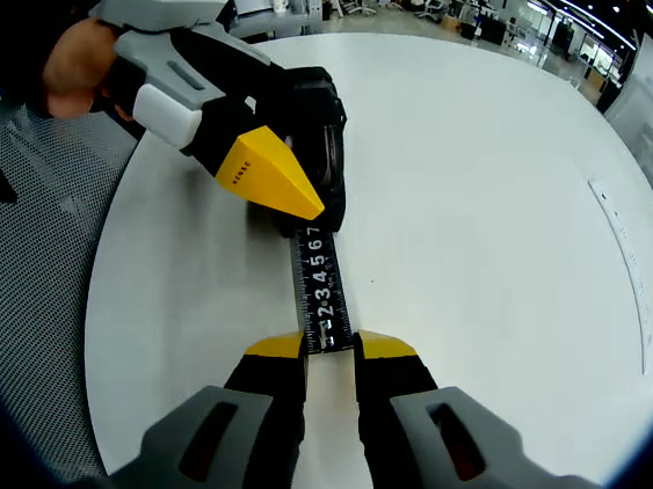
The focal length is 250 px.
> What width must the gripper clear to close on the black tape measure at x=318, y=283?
1.0 in
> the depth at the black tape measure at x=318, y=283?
5.0 in
